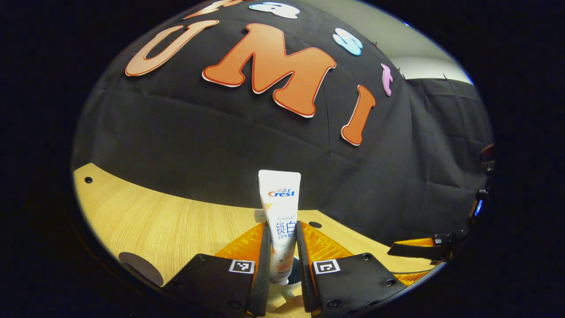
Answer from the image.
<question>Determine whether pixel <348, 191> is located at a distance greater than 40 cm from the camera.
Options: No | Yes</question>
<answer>Yes</answer>
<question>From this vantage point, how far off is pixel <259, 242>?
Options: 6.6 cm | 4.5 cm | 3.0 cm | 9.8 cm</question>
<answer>9.8 cm</answer>
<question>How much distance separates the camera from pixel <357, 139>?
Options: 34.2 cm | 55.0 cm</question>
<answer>55.0 cm</answer>
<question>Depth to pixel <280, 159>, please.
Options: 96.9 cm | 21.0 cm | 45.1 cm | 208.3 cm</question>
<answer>45.1 cm</answer>
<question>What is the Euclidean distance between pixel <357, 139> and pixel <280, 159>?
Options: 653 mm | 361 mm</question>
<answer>361 mm</answer>
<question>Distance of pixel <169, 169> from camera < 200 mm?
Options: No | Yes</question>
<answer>No</answer>
